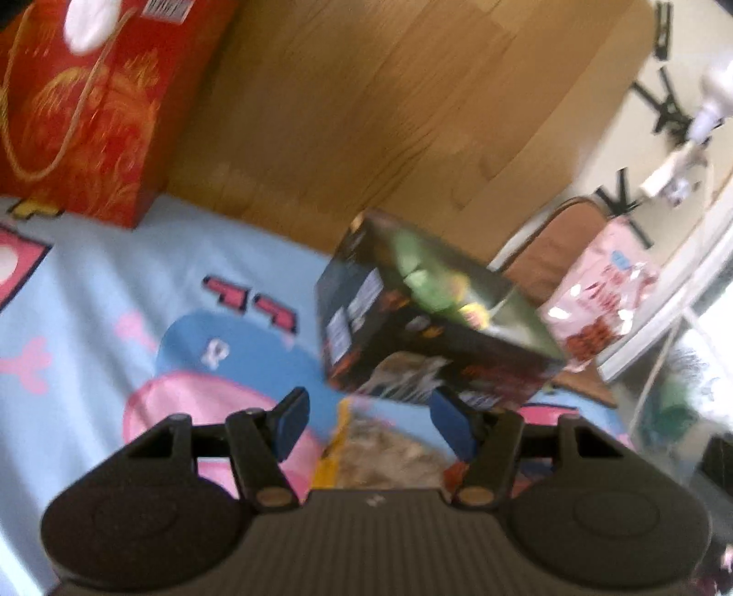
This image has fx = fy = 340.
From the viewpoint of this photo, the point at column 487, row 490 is 2.4 in away.
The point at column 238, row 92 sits 9.8 in from the camera.
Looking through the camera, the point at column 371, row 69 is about 10.1 in away.
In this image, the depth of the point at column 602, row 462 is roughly 2.4 in.
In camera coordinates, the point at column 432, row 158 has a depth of 13.0 in.
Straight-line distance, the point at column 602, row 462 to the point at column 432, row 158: 13.2 in.
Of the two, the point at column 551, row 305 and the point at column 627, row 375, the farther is the point at column 627, row 375.
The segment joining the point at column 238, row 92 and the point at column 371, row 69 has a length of 4.9 in.
